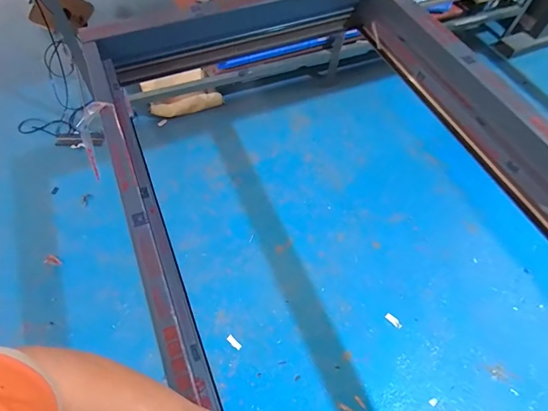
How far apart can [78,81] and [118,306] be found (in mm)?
1055

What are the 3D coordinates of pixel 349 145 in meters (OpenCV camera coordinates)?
(0.344, -0.277, 1.744)

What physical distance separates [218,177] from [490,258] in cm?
113.9

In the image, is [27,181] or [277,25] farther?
[27,181]

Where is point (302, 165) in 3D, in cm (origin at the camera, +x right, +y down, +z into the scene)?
(12.5, -17.9, 168.2)

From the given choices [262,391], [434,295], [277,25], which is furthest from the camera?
[434,295]

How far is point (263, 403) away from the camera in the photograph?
117.6 cm

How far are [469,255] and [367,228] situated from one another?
0.40 m

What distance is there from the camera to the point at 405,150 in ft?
5.59

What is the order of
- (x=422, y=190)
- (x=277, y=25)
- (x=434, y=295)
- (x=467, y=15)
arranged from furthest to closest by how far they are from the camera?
1. (x=467, y=15)
2. (x=422, y=190)
3. (x=434, y=295)
4. (x=277, y=25)

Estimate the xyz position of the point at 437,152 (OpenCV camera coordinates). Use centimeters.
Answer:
(70.9, -23.2, 168.3)

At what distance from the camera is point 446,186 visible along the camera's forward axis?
162.7cm

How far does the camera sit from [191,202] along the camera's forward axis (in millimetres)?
1520

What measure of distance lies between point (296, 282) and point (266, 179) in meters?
0.49

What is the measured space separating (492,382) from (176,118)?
5.316 feet

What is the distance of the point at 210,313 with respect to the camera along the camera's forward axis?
4.265 ft

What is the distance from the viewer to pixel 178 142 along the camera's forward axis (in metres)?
1.72

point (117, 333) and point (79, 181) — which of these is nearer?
point (117, 333)

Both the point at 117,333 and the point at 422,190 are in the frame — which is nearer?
the point at 117,333

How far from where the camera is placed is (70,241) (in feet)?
4.51

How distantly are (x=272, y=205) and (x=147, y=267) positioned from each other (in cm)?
106.8

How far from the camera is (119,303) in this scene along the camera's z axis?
1290 millimetres

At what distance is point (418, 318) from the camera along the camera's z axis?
1.37 m
